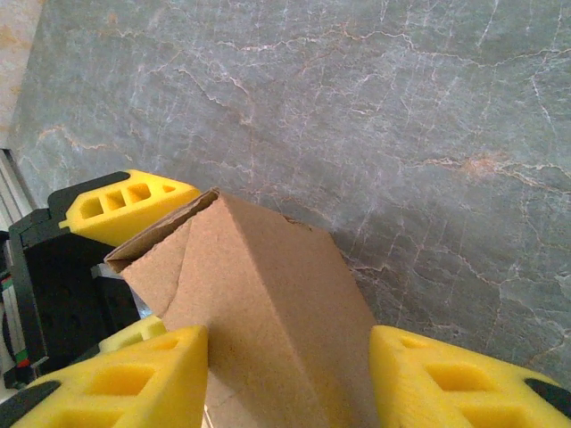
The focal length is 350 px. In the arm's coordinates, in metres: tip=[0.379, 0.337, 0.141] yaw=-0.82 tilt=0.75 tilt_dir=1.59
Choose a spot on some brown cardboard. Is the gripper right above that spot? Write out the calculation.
Brown cardboard: pixel (225, 265)
Going straight down, the gripper lands at: (290, 342)
Gap right in the image: about -0.011 m
Gap up in the image: about 0.022 m
Image right, in the arm's axes = (cos(yaw), sin(yaw)) = (cos(-0.82), sin(-0.82)) = (0.682, -0.731)
Image up, in the arm's axes = (-sin(yaw), cos(yaw)) = (0.731, 0.682)
Move = gap right * image right + gap up * image up = -0.011 * (0.682, -0.731) + 0.022 * (0.731, 0.682) = (0.009, 0.023) m
New position = tip + move = (0.379, 0.337) + (0.009, 0.023) = (0.388, 0.360) m
Length of the move = sqrt(0.009^2 + 0.023^2) = 0.025 m
Lined up (within 0.02 m)? 0.025 >= 0.02, so no
